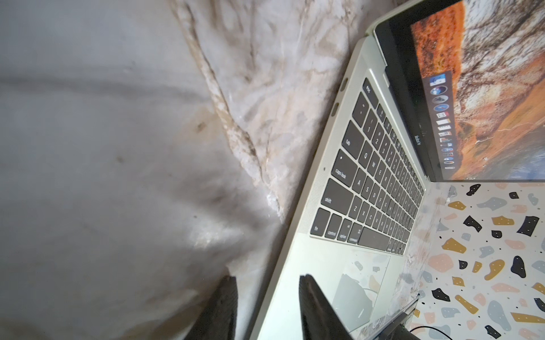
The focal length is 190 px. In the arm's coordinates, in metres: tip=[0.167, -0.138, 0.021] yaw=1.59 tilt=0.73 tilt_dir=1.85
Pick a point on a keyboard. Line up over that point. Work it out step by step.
Keyboard: at (373, 193)
Where the gripper would land: (254, 269)
Offset right in the image ≈ 0.124 m
Offset up in the image ≈ 0.014 m
Image right, in the arm's axes = (cos(yaw), sin(yaw)) = (cos(1.59), sin(1.59)) = (-0.019, 1.000)
Image up, in the arm's axes = (-sin(yaw), cos(yaw)) = (-1.000, -0.019)
Move = offset right * image right + offset up * image up = 0.124 * (-0.019, 1.000) + 0.014 * (-1.000, -0.019) = (-0.016, 0.124) m
Target = tip + move = (0.167, -0.138) + (-0.016, 0.124) = (0.151, -0.014) m
Distance to move = sqrt((-0.016)^2 + 0.124^2) = 0.125 m
Lined up already (within 0.02 m)? 0.125 >= 0.02, so no
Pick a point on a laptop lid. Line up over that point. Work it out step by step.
Laptop lid: at (464, 54)
Where the gripper would land: (254, 269)
Offset right in the image ≈ 0.128 m
Offset up in the image ≈ 0.109 m
Image right, in the arm's axes = (cos(yaw), sin(yaw)) = (cos(1.59), sin(1.59)) = (-0.019, 1.000)
Image up, in the arm's axes = (-sin(yaw), cos(yaw)) = (-1.000, -0.019)
Move = offset right * image right + offset up * image up = 0.128 * (-0.019, 1.000) + 0.109 * (-1.000, -0.019) = (-0.111, 0.126) m
Target = tip + move = (0.167, -0.138) + (-0.111, 0.126) = (0.056, -0.012) m
Distance to move = sqrt((-0.111)^2 + 0.126^2) = 0.168 m
Lined up already (within 0.02 m)? 0.168 >= 0.02, so no
